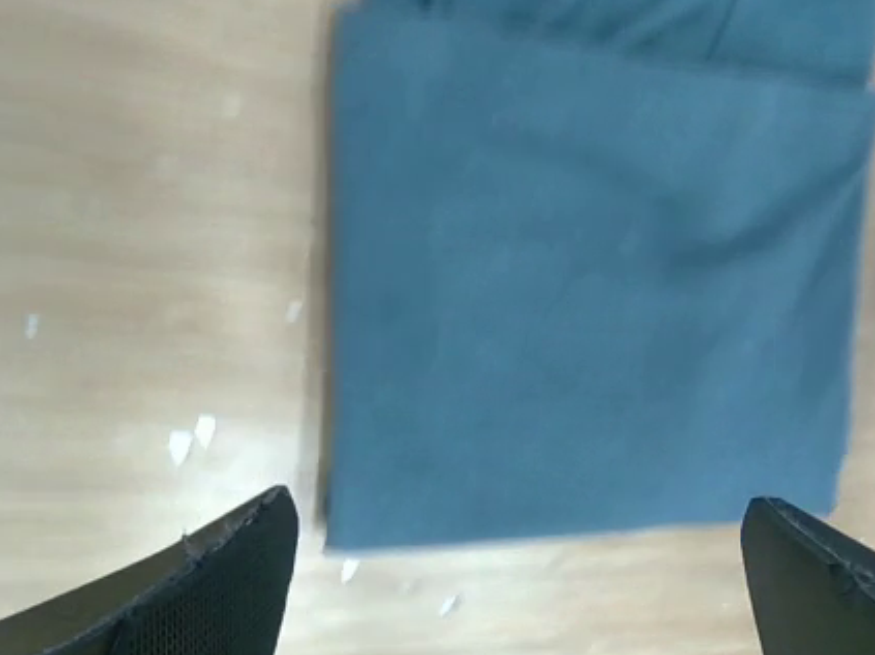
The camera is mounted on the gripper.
- Give the straight-line distance between the cloth seen at 605,114 and the tool tip. Give it in centimeters. Digits only.
= 19.6
